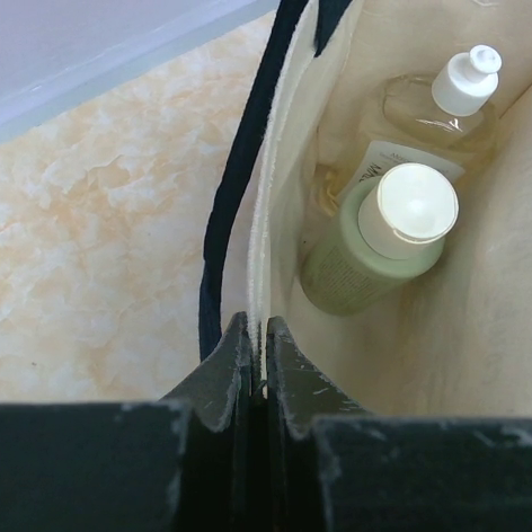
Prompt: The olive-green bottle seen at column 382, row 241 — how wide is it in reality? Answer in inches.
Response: roughly 2.5 in

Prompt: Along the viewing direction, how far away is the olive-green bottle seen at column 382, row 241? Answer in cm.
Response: roughly 24.6 cm

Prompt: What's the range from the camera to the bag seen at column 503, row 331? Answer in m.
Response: roughly 0.218 m

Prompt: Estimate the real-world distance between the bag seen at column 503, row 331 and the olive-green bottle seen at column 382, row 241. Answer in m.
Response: roughly 0.076 m

